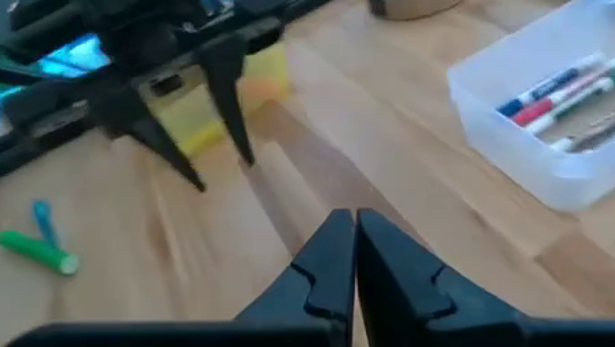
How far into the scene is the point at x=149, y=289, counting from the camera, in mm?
372 mm.
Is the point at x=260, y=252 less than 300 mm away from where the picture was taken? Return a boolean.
False
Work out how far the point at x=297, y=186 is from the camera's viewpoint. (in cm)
40.0 cm.
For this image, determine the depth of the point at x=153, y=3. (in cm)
23.9 cm.
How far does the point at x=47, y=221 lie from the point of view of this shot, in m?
0.473 m.
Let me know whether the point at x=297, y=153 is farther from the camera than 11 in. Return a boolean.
True
